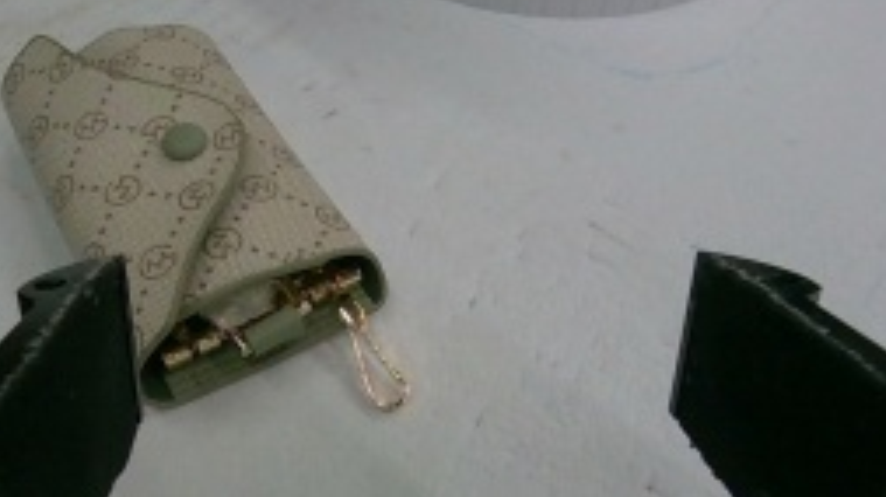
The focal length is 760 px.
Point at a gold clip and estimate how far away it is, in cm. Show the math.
Pixel: (355, 316)
Edges: (337, 308), (398, 406)
Size in the image = √((398 - 337)² + (406 - 308)²) = 115 px
True size ≈ 2.7 cm
Depth = focal length × true size / size in the image = 760 × 2.7 / 115 = 17.8 cm
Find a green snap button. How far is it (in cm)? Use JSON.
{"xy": [183, 141], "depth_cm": 17.0}
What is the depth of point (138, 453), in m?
0.162
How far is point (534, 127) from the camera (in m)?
0.224
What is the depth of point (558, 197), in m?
0.207
